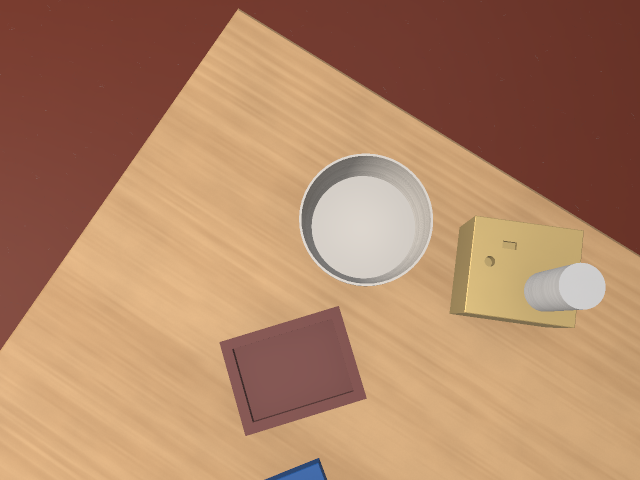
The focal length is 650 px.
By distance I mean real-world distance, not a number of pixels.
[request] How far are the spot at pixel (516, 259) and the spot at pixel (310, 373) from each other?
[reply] roughly 0.168 m
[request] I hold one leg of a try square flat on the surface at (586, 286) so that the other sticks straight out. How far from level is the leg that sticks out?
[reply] roughly 90°
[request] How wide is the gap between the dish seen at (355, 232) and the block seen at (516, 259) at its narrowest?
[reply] roughly 0.026 m
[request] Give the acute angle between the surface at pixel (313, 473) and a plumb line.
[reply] roughly 90°
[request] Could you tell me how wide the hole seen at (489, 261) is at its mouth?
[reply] roughly 0.007 m
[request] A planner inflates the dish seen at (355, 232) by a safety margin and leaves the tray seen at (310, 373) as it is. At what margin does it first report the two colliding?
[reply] roughly 0.018 m
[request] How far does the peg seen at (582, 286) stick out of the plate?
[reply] roughly 0.067 m
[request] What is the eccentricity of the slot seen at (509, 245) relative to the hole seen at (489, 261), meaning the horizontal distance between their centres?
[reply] roughly 0.017 m
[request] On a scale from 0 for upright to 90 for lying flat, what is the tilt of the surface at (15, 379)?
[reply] roughly 90°
